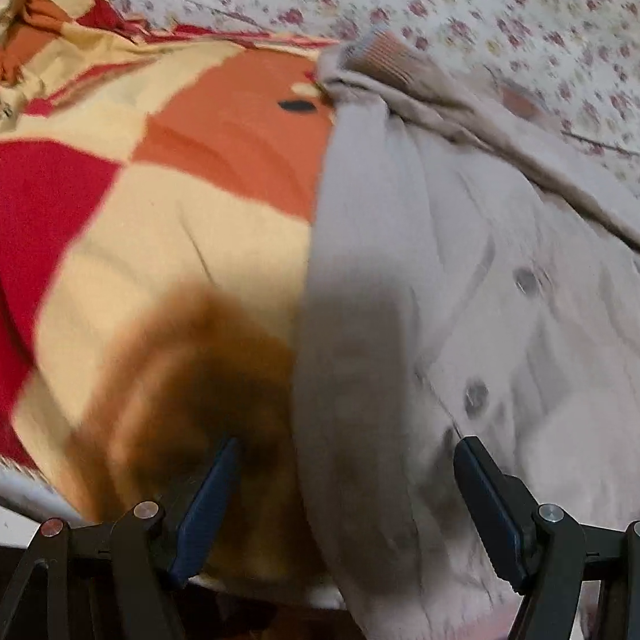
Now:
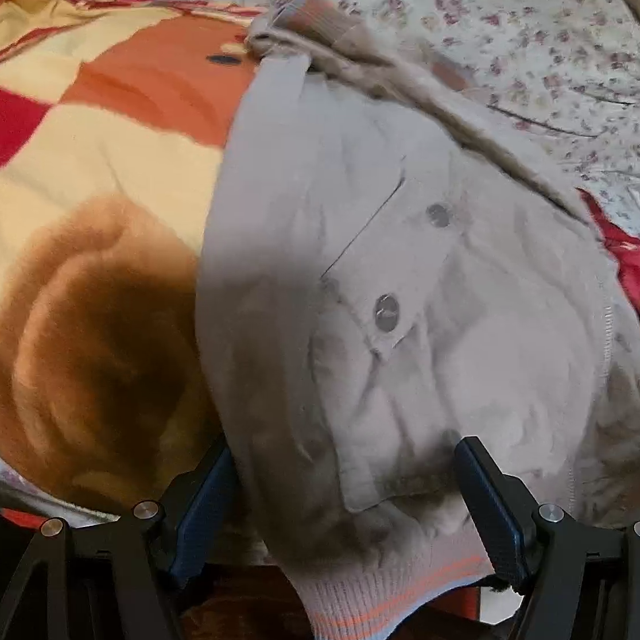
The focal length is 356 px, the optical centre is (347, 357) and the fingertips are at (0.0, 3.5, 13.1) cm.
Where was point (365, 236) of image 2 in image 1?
[457, 314]
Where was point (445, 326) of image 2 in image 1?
[529, 406]
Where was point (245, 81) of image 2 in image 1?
[324, 135]
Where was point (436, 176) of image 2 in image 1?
[523, 237]
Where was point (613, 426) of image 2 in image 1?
out of view
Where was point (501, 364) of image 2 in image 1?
[580, 442]
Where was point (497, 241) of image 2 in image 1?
[582, 306]
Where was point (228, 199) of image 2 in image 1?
[321, 284]
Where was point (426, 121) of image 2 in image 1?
[507, 168]
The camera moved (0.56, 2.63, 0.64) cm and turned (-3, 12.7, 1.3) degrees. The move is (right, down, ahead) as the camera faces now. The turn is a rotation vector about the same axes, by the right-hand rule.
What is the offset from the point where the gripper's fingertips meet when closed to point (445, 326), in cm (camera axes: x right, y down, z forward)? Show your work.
In image 1: (529, 406)
Lens distortion: too large to triangulate
Depth by eye ~ 14.7 cm
Right of the camera ~ 4.2 cm
Down from the camera ~ -1.3 cm
From the fingertips = (right, down, depth) - fingertips = (4.2, -1.3, 14.7) - (0.0, 3.5, 13.1) = (4.2, -4.8, 1.6) cm
If I closed now, would that point be between the fingertips? no
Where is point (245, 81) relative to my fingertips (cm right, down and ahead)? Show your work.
In image 1: (324, 135)
Lens distortion: too large to triangulate
Depth by eye ~ 17.0 cm
Right of the camera ~ -6.5 cm
Down from the camera ~ -17.6 cm
From the fingertips = (right, down, depth) - fingertips = (-6.5, -17.6, 17.0) - (0.0, 3.5, 13.1) = (-6.5, -21.1, 3.9) cm
If I closed now, would that point be between the fingertips? no
